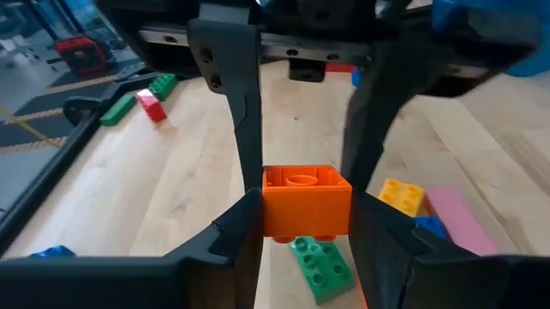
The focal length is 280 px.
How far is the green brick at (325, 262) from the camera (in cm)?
20.7
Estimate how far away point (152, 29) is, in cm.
13.0
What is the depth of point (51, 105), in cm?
282.8
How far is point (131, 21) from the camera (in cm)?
12.6
